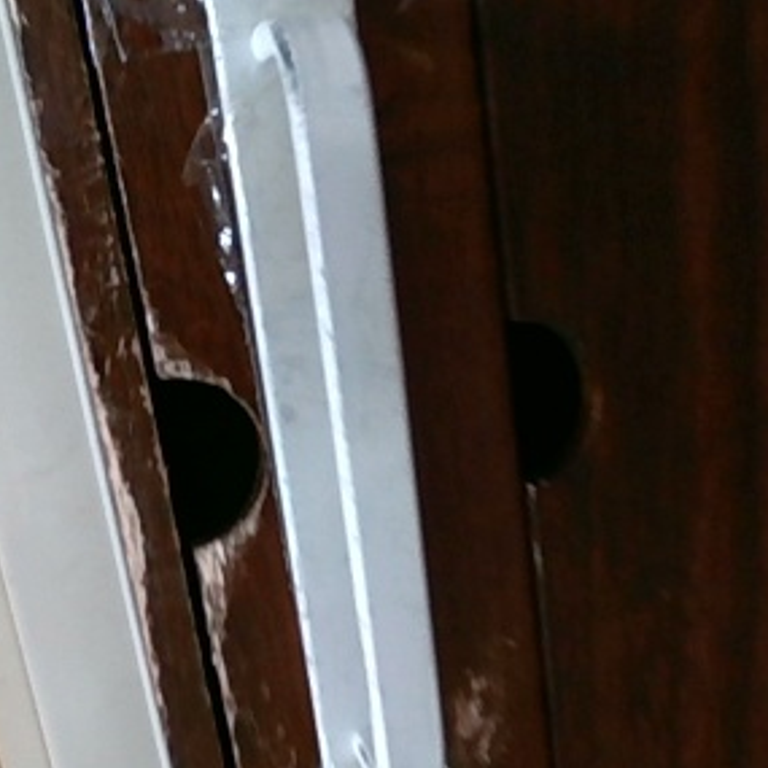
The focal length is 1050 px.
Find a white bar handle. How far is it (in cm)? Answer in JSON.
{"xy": [322, 375], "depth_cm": 22.3}
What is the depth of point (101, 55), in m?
0.210
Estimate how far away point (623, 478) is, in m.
0.260
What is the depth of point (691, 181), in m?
0.247
